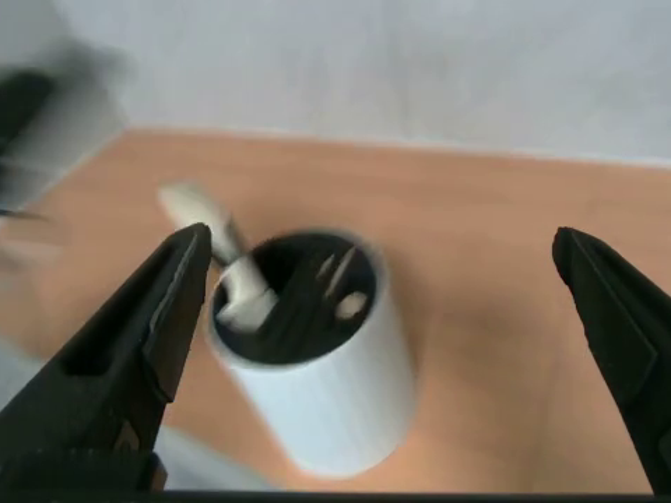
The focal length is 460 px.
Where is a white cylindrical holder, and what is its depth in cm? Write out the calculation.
Pixel: (333, 400)
Edge pixels: (255, 407), (399, 322)
Apparent size = √((399 - 255)² + (407 - 322)²) = 167 px
Actual size ≈ 13.6 cm
Distance from the camera = focal length × actual size / apparent size = 460 × 13.6 / 167 = 37.5 cm
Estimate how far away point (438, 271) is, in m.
0.645
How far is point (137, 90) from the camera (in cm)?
110.3
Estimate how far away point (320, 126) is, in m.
0.933
